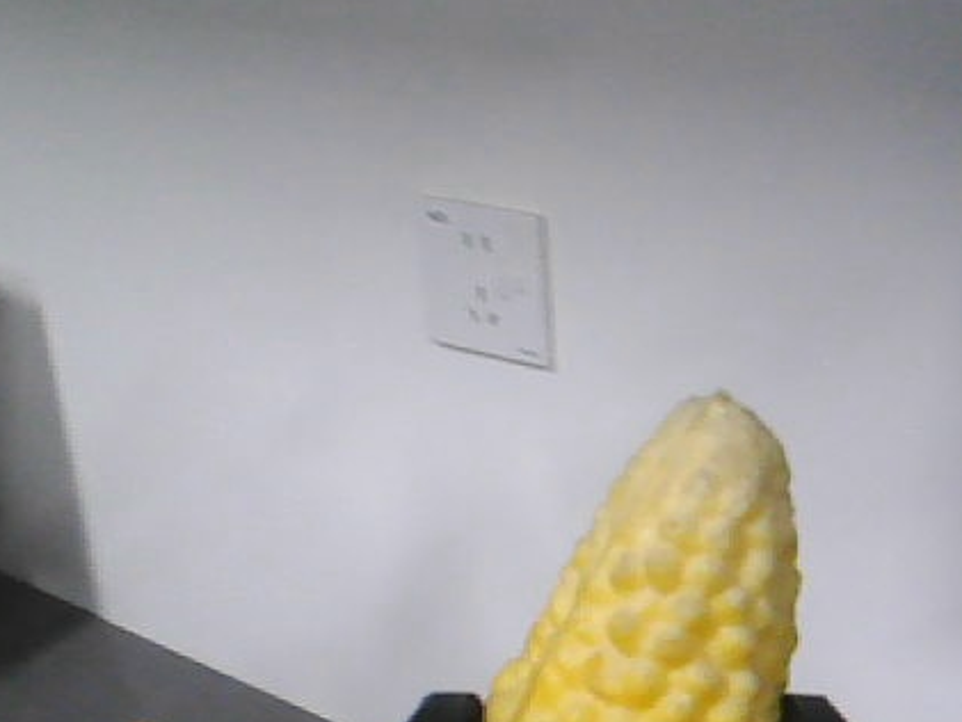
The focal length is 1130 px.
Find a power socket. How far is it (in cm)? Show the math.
Location: (485, 268)
Edges: (480, 203), (488, 354)
Size in the image = sqrt((488 - 480)**2 + (354 - 203)**2) = 151 px
Actual size ~ 8.9 cm
Distance = focal length * actual size / size in the image = 1130 * 8.9 / 151 = 66.6 cm
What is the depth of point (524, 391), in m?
0.679
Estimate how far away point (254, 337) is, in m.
0.786
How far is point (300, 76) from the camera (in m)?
0.667
